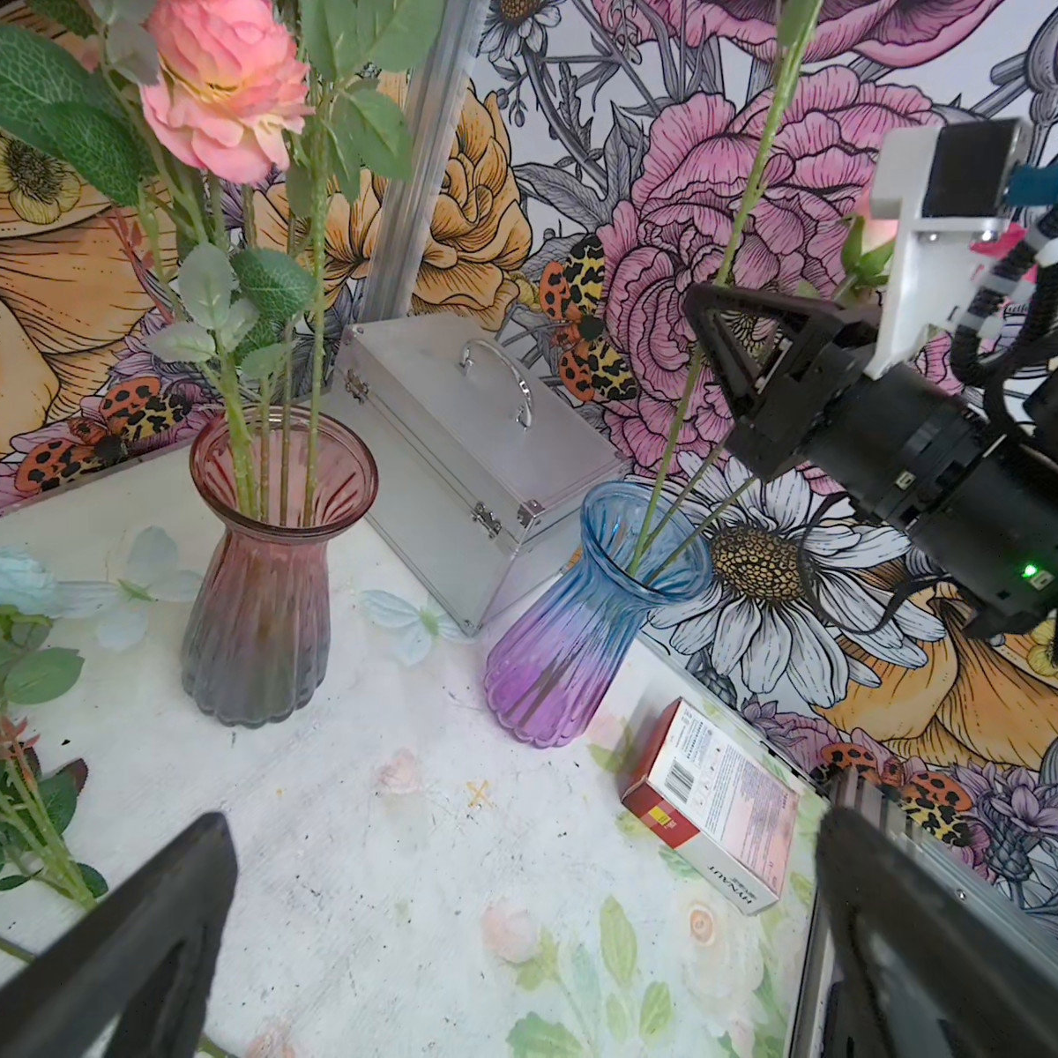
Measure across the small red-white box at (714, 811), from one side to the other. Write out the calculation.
True size ≈ 11.1 cm
Opposite edges: (679, 852), (758, 763)
Size in the image = √((758 - 679)² + (852 - 763)²) = 119 px
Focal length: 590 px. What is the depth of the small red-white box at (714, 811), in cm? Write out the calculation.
Distance = focal length × true size / size in the image = 590 × 11.1 / 119 = 55.0 cm
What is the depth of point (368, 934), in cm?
39.2
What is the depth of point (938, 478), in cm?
25.5
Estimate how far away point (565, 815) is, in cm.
49.8
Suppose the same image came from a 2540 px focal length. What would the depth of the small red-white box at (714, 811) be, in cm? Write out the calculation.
Distance = focal length × true size / size in the image = 2540 × 11.1 / 119 = 236.9 cm
